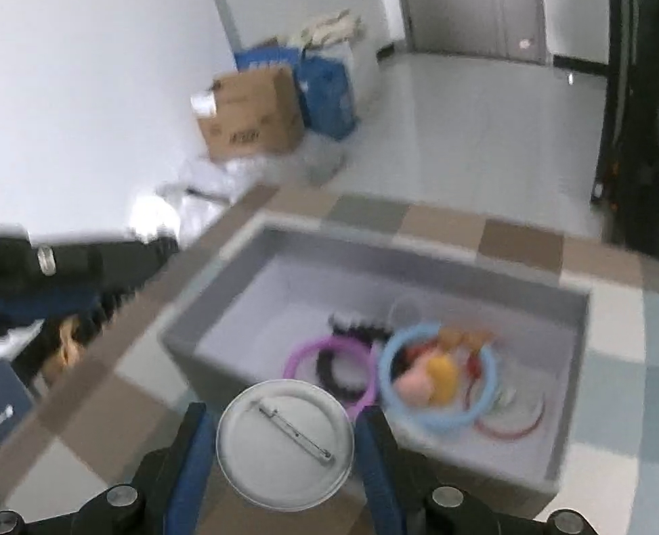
Measure how far the surface at <492, 308> and the surface at <564, 30> are from each other. In centimetres, please. Return JSON.
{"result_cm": 236.4}

what is distance of the surface at <564, 30> to the camera
In centimetres, please. Return JSON.
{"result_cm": 173.4}

Does the surface at <4, 36> lie farther from the camera than the surface at <519, 10>? Return JSON.
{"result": false}

Let me know the depth of the surface at <492, 308>. In centimetres, please. Return JSON.
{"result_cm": 19.7}

